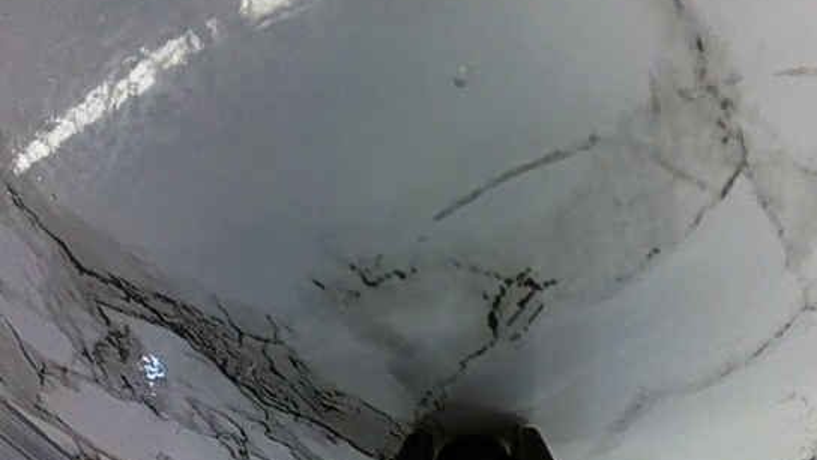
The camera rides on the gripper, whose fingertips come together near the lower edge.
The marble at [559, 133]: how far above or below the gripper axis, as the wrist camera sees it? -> Nudge it 6.7 centimeters up.
